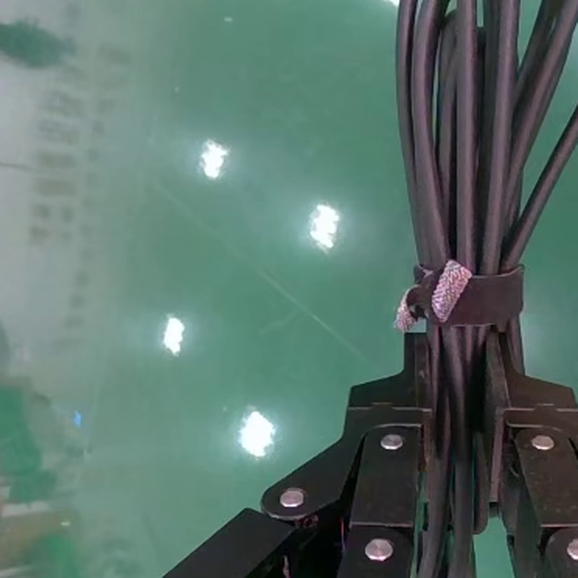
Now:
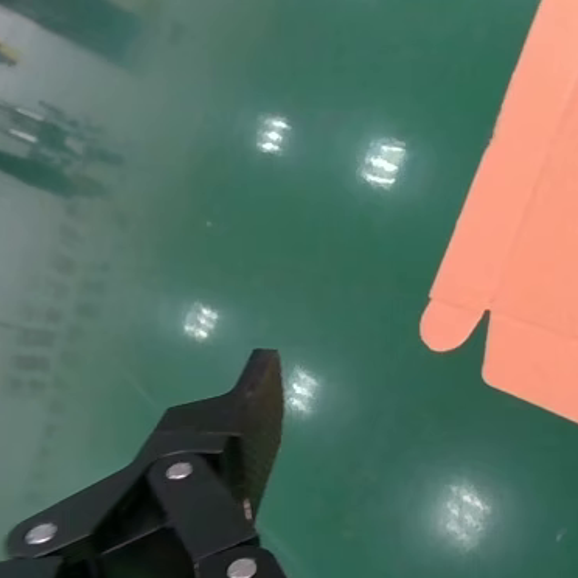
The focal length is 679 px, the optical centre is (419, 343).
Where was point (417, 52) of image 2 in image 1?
out of view
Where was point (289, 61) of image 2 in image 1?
out of view
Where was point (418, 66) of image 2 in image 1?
out of view
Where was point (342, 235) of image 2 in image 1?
out of view
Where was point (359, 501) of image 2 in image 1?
hidden
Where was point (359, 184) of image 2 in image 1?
out of view
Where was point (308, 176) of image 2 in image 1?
out of view
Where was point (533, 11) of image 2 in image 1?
out of view
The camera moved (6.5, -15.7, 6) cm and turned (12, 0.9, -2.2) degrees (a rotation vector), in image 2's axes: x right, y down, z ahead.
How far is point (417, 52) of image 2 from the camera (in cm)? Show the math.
Same point in image 1: out of view, so can't triangulate
Depth by eye ≈ 61.8 cm
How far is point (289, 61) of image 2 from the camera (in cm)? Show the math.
Same point in image 1: out of view, so can't triangulate
Depth by eye ≈ 77.9 cm
